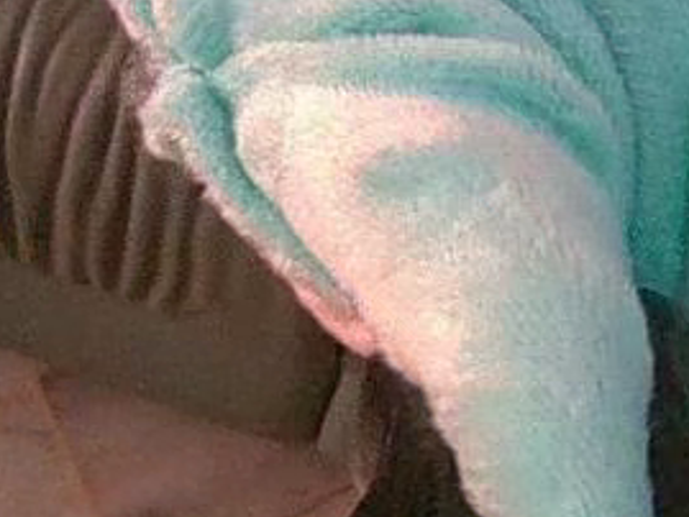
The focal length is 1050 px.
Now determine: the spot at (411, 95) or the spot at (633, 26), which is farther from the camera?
The spot at (633, 26)

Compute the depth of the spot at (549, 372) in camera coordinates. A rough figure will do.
6 cm

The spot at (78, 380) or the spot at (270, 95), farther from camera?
The spot at (78, 380)

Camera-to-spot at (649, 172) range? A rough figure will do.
10 cm

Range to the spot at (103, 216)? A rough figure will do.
57 cm

